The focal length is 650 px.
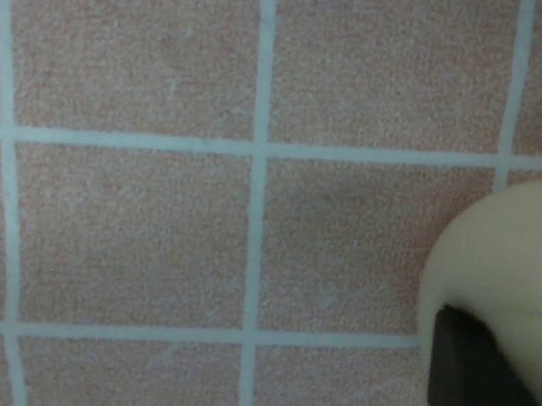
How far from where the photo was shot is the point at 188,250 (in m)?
0.14

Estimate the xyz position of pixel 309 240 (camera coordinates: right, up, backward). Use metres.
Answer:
(0.008, -0.008, -0.136)

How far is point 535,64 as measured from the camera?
12.9 cm

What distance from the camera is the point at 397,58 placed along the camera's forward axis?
127mm

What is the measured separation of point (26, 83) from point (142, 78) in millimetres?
23

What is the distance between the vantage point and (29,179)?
134 mm

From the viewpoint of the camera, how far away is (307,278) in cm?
13.9

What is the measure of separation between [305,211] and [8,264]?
64 mm

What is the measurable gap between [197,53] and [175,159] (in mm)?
22

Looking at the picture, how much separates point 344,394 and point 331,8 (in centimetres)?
8.3

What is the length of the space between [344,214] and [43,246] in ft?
0.21

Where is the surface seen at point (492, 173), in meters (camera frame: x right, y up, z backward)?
(0.045, 0.006, -0.132)

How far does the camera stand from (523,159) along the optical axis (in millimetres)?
132

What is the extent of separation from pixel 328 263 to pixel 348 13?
0.168 feet

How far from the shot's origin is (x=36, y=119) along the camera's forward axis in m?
0.13

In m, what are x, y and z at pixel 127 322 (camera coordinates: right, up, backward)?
(-0.031, -0.026, -0.142)

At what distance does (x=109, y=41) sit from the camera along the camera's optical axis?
127 mm

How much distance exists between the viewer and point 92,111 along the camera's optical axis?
0.427 feet
